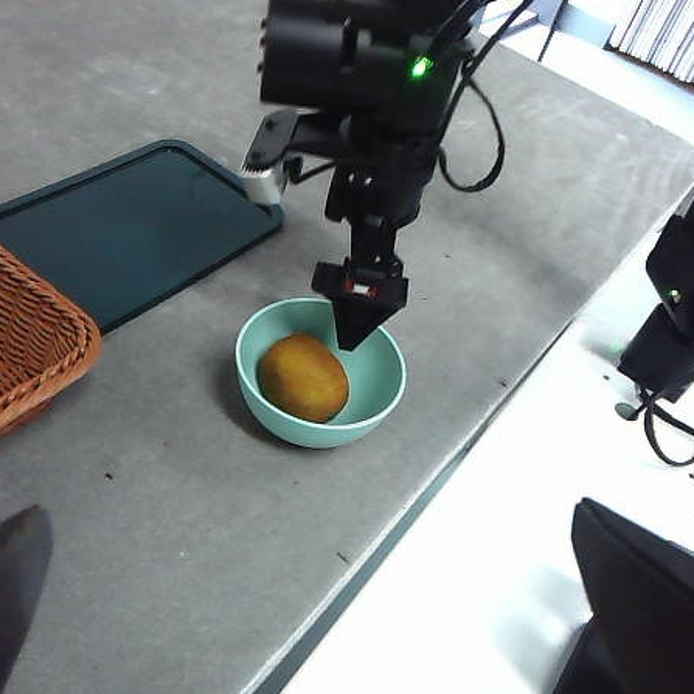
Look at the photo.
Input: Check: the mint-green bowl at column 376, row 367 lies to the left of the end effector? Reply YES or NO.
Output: NO
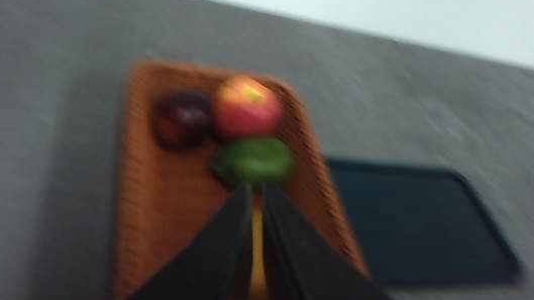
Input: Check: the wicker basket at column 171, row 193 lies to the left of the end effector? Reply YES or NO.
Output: YES
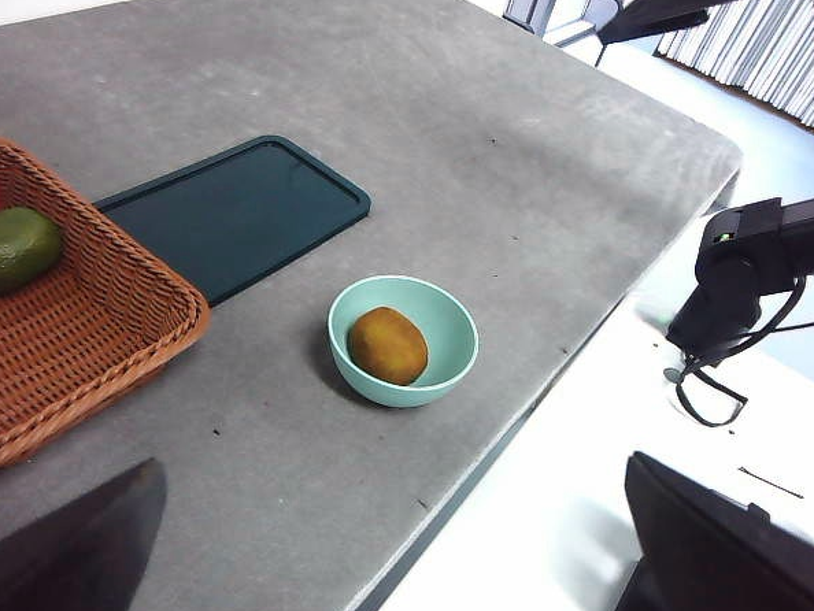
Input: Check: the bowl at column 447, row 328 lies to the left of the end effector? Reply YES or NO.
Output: NO
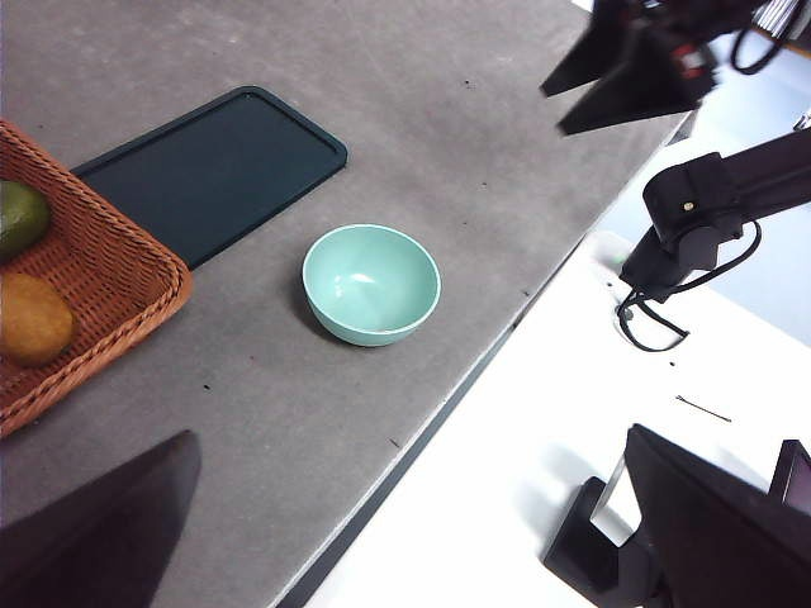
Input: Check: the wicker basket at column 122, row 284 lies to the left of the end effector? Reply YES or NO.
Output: YES
